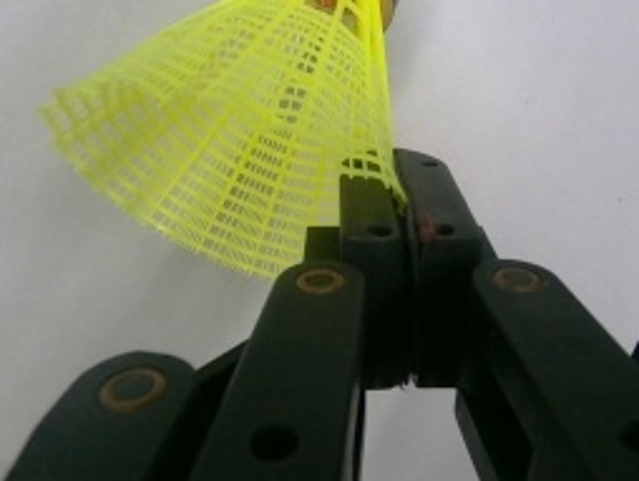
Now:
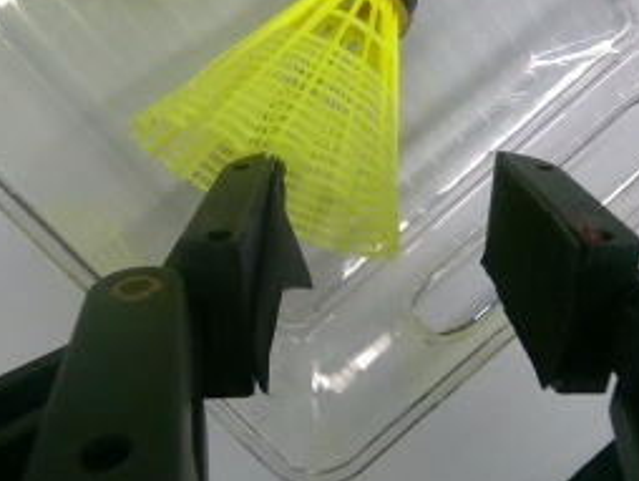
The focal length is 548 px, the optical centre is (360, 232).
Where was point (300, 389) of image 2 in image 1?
out of view
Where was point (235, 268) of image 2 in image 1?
on the gripper
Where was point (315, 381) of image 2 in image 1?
out of view
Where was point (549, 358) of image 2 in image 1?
on the gripper
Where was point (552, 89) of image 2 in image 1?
out of view
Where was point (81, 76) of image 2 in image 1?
out of view
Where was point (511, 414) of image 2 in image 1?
out of view
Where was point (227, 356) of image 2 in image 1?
on the gripper
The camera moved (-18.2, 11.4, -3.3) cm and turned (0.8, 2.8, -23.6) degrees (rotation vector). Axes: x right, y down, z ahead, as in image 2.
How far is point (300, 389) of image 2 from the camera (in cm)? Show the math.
In image 1: out of view, so can't triangulate
Depth by eye ≈ 17.4 cm
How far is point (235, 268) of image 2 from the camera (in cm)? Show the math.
In image 1: it moves with the camera, so can't triangulate
Depth by eye ≈ 8.0 cm
